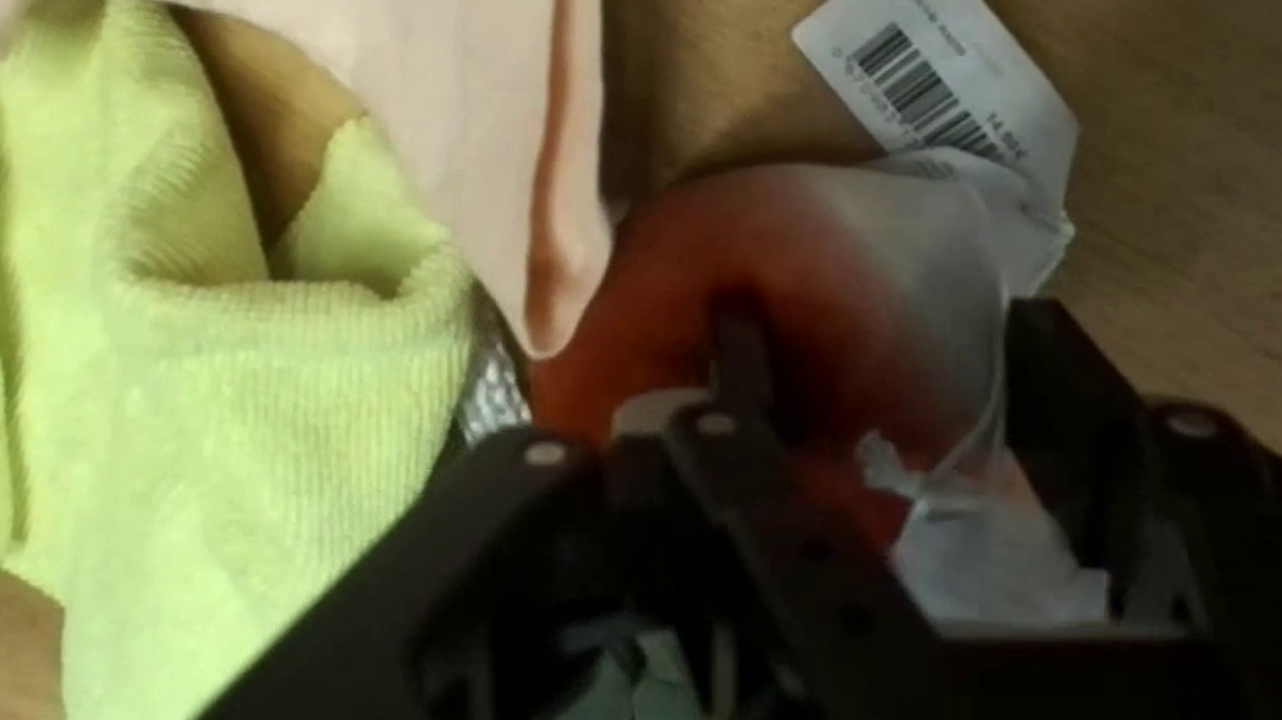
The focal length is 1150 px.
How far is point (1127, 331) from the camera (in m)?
0.208
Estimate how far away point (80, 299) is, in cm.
23.4
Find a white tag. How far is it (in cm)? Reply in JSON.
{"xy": [903, 39], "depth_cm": 18.9}
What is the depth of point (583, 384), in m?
0.175
